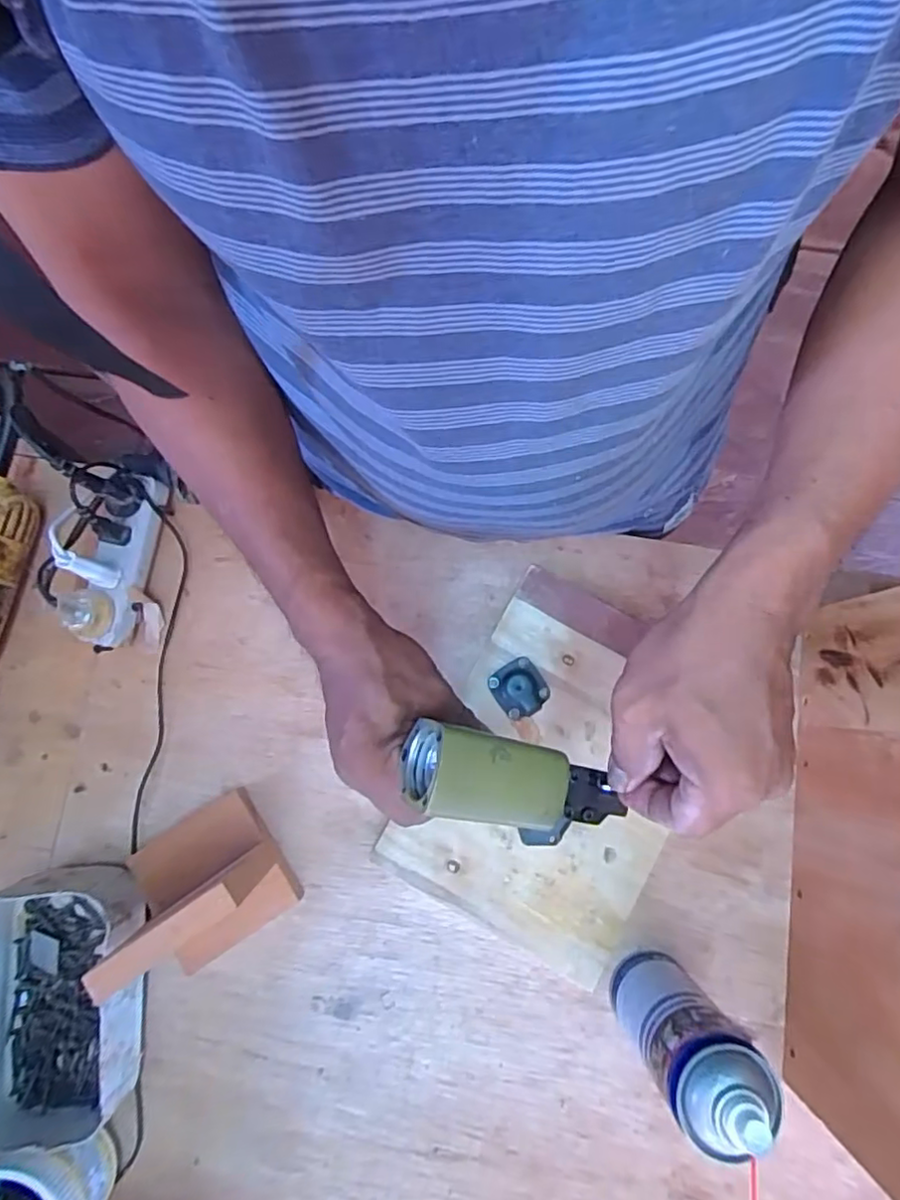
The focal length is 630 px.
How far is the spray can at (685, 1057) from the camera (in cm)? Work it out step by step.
Opposite edges: (639, 951), (758, 1159)
Physical size ≈ 16.3 cm
Size in the image = √((758 - 639)² + (1159 - 951)²) = 240 px
Depth = focal length · physical size / size in the image = 630 · 16.3 / 240 = 42.8 cm
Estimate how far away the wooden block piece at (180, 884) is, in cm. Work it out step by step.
Opposite edges: (83, 986), (282, 853)
Physical size ≈ 17.3 cm
Size in the image = √((282 - 83)² + (986 - 853)²) = 239 px
Depth = focal length · physical size / size in the image = 630 · 17.3 / 239 = 45.6 cm
